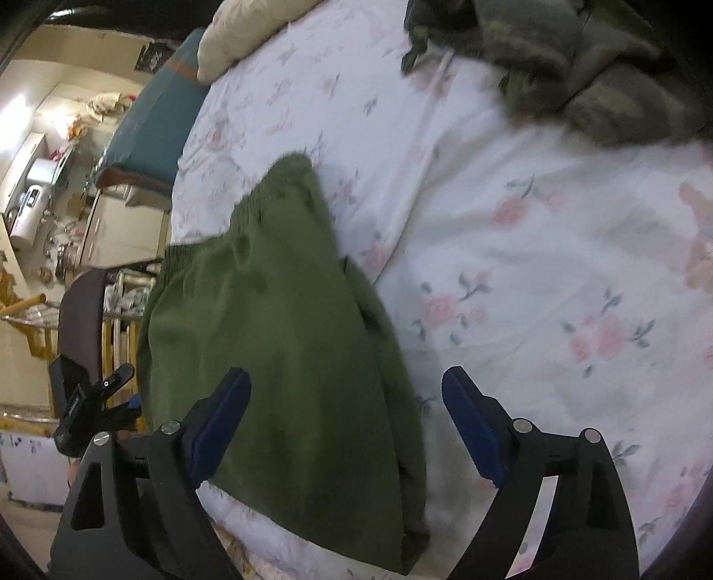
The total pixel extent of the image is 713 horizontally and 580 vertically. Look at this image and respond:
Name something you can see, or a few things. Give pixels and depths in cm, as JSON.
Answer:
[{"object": "white floral sheet", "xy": [512, 250], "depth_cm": 12.2}, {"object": "green shorts", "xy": [284, 347], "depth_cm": 14.4}]

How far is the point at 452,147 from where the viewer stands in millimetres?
147

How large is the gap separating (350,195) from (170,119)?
0.57m

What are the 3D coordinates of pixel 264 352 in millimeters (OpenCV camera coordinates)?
(-47, 32, 151)

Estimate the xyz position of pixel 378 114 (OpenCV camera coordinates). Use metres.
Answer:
(0.026, -0.149, 0.189)

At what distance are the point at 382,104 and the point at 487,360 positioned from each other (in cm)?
20.6

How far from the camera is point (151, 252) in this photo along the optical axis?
6.673 ft

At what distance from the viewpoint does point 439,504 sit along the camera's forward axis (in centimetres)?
11.7

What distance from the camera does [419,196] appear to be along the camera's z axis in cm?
15.9

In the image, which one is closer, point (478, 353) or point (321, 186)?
point (478, 353)

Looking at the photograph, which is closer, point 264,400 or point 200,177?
point 264,400

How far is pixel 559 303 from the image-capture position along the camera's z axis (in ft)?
0.34

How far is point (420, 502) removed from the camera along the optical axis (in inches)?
4.72

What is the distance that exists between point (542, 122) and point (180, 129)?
0.67m

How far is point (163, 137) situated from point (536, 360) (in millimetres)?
683

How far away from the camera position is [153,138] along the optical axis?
39.4 cm

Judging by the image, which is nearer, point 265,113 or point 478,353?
point 478,353

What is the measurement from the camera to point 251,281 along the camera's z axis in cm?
17.2
